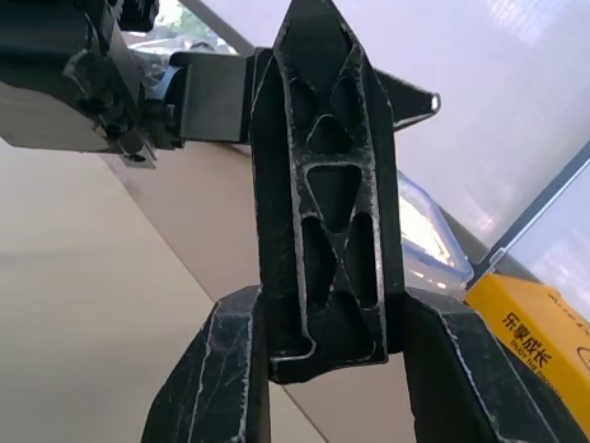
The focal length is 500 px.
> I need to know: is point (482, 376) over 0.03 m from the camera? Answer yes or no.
Yes.
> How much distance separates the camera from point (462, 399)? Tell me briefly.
It's 0.064 m away.
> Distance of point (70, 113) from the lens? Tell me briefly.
0.116 m.
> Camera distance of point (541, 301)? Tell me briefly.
Maybe 0.526 m.
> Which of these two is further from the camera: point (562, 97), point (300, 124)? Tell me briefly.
Point (562, 97) sits farther back.
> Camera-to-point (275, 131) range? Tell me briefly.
It's 0.109 m away.
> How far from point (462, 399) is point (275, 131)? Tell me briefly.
roughly 0.067 m
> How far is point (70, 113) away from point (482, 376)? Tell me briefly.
It comes to 0.102 m.
